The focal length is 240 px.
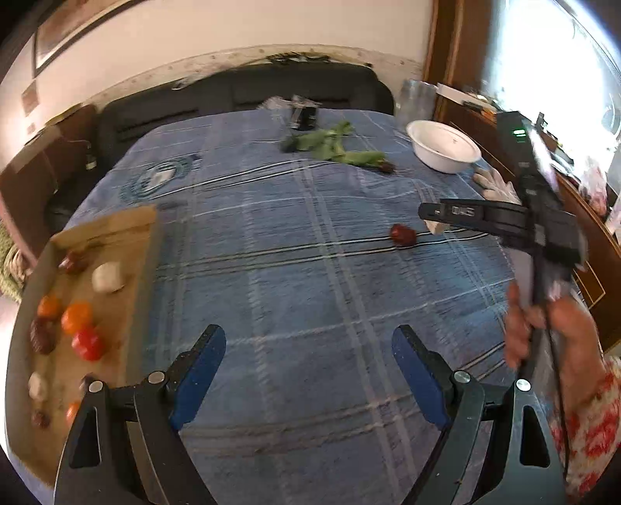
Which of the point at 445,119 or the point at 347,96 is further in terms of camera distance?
the point at 347,96

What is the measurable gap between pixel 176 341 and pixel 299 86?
1.295m

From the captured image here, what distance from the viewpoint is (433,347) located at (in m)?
0.169

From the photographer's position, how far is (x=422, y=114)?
0.416 meters

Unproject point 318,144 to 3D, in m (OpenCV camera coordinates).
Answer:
(0.016, -0.202, 0.380)

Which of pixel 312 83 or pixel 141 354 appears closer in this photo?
pixel 141 354

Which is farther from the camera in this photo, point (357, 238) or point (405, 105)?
point (405, 105)

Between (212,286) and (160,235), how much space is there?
91 mm

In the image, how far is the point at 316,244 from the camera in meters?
0.238

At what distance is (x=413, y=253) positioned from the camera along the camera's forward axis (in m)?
0.237

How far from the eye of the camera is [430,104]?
0.397 m

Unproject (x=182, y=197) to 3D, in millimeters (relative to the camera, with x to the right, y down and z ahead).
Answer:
(-169, -85, 279)

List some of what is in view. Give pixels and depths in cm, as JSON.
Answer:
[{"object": "cardboard tray", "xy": [127, 225], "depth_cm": 21.6}]

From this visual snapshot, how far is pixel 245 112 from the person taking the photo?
53.3cm

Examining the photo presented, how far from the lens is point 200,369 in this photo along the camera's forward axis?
0.082 m

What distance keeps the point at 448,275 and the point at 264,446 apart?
228mm

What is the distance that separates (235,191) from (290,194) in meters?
0.070

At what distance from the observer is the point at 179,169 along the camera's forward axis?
0.335 m
